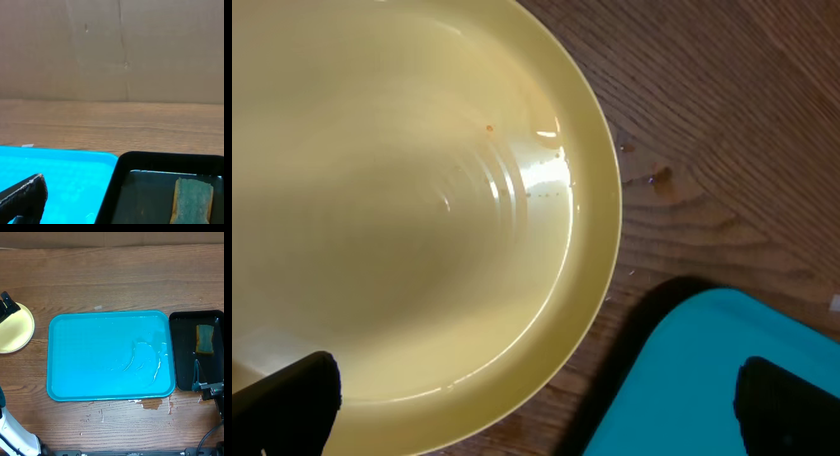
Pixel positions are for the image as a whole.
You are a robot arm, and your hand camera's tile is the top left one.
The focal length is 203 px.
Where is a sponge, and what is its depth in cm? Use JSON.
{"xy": [194, 199], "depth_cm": 27.2}
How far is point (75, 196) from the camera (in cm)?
32.0
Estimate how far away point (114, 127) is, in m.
0.517
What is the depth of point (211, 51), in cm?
55.4
